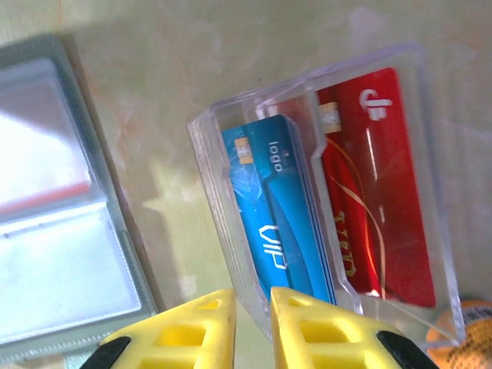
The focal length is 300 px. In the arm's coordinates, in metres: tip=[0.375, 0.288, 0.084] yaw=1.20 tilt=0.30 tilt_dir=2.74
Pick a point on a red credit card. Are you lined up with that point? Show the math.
Red credit card: pixel (373, 193)
Going straight down, the gripper lands at: (251, 251)
Offset right in the image ≈ 0.044 m
Offset up in the image ≈ 0.031 m
Image right, in the arm's axes = (cos(yaw), sin(yaw)) = (cos(1.20), sin(1.20)) = (0.362, 0.932)
Image up, in the arm's axes = (-sin(yaw), cos(yaw)) = (-0.932, 0.362)
Move = offset right × image right + offset up × image up = 0.044 × (0.362, 0.932) + 0.031 × (-0.932, 0.362) = (-0.013, 0.052) m
Target = tip + move = (0.375, 0.288) + (-0.013, 0.052) = (0.362, 0.340) m
Length of the move = √((-0.013)² + 0.052²) = 0.054 m
Lined up (within 0.02 m)? 0.054 ≥ 0.02, so no
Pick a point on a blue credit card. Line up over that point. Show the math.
Blue credit card: pixel (277, 207)
Going straight down, the gripper lands at: (251, 251)
Offset right in the image ≈ 0.010 m
Offset up in the image ≈ 0.023 m
Image right, in the arm's axes = (cos(yaw), sin(yaw)) = (cos(1.20), sin(1.20)) = (0.362, 0.932)
Image up, in the arm's axes = (-sin(yaw), cos(yaw)) = (-0.932, 0.362)
Move = offset right × image right + offset up × image up = 0.010 × (0.362, 0.932) + 0.023 × (-0.932, 0.362) = (-0.018, 0.018) m
Target = tip + move = (0.375, 0.288) + (-0.018, 0.018) = (0.357, 0.306) m
Length of the move = √((-0.018)² + 0.018²) = 0.025 m
Lined up before moving (within 0.02 m)? 0.025 ≥ 0.02, so no
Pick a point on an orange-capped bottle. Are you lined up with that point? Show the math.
Orange-capped bottle: pixel (470, 339)
Going straight down, the gripper lands at: (251, 251)
Offset right in the image ≈ 0.105 m
Offset up in the image ≈ -0.046 m
Image right, in the arm's axes = (cos(yaw), sin(yaw)) = (cos(1.20), sin(1.20)) = (0.362, 0.932)
Image up, in the arm's axes = (-sin(yaw), cos(yaw)) = (-0.932, 0.362)
Move = offset right × image right + offset up × image up = 0.105 × (0.362, 0.932) + (-0.046) × (-0.932, 0.362) = (0.081, 0.081) m
Target = tip + move = (0.375, 0.288) + (0.081, 0.081) = (0.456, 0.369) m
Length of the move = √(0.081² + 0.081²) = 0.115 m
Lined up (within 0.02 m)? 0.115 ≥ 0.02, so no
